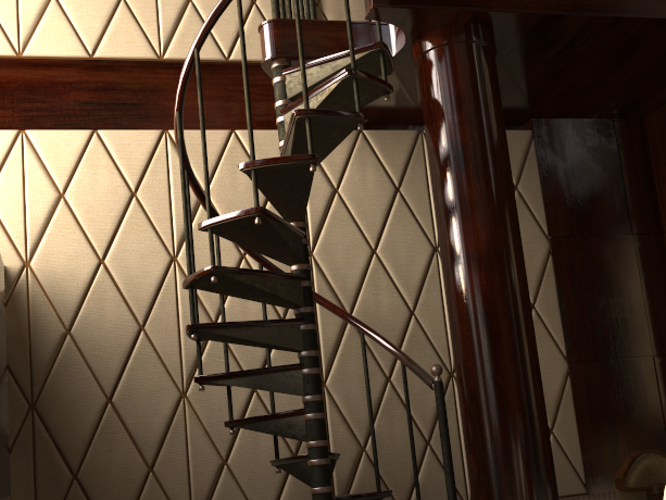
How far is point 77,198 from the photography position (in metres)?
4.11

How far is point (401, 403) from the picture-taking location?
4.25m

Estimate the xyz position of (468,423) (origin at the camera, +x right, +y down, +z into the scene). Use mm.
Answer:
(487, 621, 3433)

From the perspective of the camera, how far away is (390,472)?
4152mm

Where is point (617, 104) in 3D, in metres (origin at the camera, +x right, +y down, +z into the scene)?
(1.39, -0.71, 4.72)

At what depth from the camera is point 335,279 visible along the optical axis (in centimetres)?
431

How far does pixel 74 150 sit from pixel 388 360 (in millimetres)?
1641

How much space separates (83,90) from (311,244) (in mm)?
1227

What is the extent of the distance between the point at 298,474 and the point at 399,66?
171cm

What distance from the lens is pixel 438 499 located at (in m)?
4.18

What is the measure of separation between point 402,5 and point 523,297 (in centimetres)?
115

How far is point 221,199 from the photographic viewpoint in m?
4.27

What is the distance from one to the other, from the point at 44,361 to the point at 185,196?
94cm

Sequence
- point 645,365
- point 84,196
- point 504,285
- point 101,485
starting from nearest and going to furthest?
1. point 504,285
2. point 101,485
3. point 84,196
4. point 645,365

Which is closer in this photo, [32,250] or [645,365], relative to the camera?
[32,250]

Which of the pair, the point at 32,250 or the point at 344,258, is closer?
the point at 32,250

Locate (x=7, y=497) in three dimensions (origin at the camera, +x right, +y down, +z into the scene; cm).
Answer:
(-120, 91, 353)

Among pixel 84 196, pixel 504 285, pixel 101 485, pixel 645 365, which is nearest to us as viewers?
pixel 504 285

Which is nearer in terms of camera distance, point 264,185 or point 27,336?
point 264,185

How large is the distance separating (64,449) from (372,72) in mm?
1946

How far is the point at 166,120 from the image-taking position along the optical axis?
173 inches

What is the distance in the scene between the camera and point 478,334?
344cm

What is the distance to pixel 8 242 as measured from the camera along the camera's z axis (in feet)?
13.1
